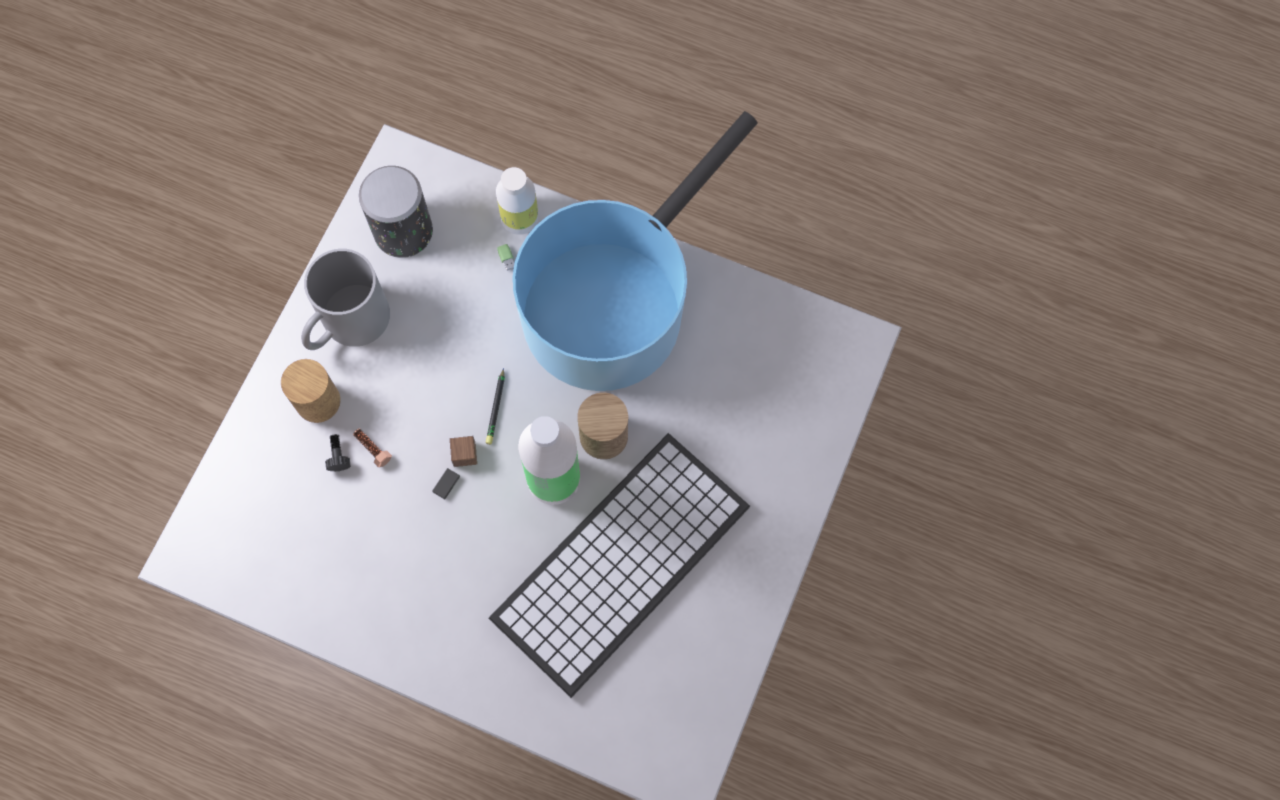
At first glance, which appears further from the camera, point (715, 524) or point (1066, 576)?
point (1066, 576)

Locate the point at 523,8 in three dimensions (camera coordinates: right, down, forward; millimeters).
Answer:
(-230, -771, 2795)

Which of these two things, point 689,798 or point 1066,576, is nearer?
point 689,798

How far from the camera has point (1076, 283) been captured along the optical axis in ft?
8.609

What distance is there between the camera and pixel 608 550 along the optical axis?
5.348 feet

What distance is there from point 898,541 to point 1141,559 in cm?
42.2

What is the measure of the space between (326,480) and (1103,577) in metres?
1.426

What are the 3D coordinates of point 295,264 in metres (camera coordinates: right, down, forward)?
(-0.636, -0.250, 2.621)

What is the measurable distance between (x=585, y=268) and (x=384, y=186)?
0.863ft

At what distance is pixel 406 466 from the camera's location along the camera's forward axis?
1673 mm

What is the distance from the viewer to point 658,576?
1.618 meters

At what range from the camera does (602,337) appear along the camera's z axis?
1721 millimetres

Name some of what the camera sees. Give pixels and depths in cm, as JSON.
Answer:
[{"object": "cylinder", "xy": [603, 425], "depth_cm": 161.0}, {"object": "can", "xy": [396, 211], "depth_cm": 165.5}]

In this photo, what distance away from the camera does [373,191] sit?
5.454ft

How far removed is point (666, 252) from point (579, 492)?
0.303 metres

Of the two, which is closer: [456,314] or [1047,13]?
[456,314]

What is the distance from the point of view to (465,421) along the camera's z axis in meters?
1.691

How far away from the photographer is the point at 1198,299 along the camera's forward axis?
261.6 centimetres
